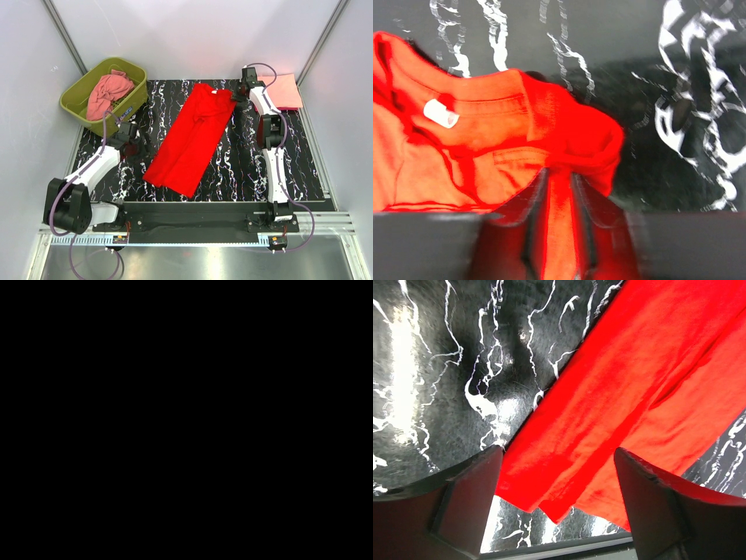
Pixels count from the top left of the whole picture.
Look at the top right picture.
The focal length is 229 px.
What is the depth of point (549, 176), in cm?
13.0
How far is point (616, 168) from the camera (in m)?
0.142
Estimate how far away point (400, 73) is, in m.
0.179
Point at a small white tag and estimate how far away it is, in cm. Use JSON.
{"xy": [441, 112], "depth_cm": 16.6}
